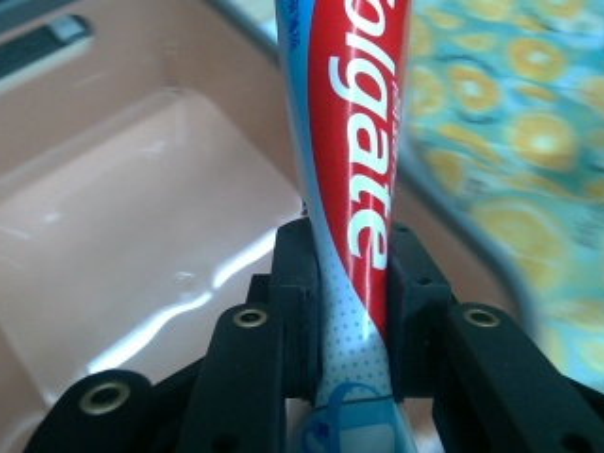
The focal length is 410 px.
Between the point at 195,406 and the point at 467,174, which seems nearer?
the point at 195,406

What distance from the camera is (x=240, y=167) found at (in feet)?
0.86

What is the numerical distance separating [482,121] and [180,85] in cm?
21.3

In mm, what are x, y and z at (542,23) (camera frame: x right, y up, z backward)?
(201, 170, -339)

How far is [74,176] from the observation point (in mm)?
252

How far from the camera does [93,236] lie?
23.9 centimetres

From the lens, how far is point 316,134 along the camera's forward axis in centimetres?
8.2

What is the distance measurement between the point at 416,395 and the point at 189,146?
22.8cm

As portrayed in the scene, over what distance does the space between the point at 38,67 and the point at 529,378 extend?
261mm

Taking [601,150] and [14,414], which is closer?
[14,414]

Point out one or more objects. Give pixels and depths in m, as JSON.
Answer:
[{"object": "red toothpaste tube", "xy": [348, 142], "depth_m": 0.080}]

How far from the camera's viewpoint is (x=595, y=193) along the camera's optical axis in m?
0.27

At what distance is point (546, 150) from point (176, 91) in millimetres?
261

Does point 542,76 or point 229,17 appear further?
point 542,76

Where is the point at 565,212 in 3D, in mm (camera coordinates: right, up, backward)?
(172, 9, -266)

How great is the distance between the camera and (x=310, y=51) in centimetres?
7.8

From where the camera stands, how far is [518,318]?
151 mm

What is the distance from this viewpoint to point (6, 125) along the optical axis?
0.747 feet
